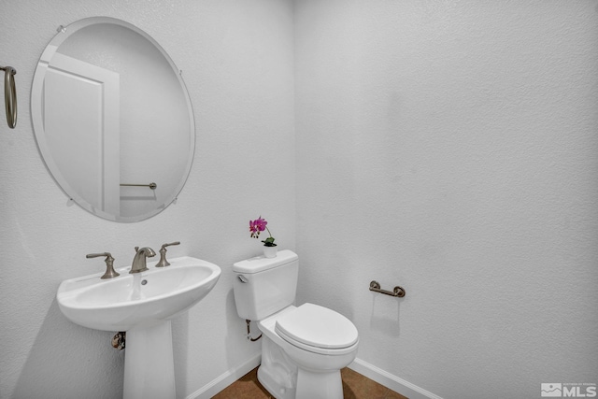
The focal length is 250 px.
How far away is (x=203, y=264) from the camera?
1127 millimetres

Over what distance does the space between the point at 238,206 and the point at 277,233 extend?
365 millimetres

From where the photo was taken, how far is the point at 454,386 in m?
1.23

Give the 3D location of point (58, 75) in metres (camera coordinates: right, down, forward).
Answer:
(-0.88, -0.46, 0.92)

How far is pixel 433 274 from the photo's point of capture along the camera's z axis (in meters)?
1.28

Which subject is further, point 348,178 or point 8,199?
point 348,178

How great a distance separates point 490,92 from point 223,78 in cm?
133

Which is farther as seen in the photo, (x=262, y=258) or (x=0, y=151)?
(x=262, y=258)

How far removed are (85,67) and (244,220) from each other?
3.23 ft

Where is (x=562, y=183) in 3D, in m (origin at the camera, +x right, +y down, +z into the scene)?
(1.03, -0.06, 0.99)

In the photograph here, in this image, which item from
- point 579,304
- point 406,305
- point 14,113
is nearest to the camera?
point 14,113

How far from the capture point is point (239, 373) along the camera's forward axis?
1511 millimetres

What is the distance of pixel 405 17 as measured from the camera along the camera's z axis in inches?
52.5

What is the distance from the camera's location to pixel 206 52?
53.3 inches

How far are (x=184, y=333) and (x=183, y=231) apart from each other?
0.51m

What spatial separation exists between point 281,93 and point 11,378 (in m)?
1.82

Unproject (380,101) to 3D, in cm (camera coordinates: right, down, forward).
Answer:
(46, -56, 143)

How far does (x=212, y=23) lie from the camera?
1.37 m

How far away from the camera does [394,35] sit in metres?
1.37

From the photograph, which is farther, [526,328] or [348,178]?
[348,178]

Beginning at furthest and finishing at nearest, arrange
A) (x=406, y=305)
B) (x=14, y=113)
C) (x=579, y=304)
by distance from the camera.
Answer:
(x=406, y=305)
(x=579, y=304)
(x=14, y=113)

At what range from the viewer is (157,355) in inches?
38.4

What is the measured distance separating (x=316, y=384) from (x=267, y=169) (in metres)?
1.20
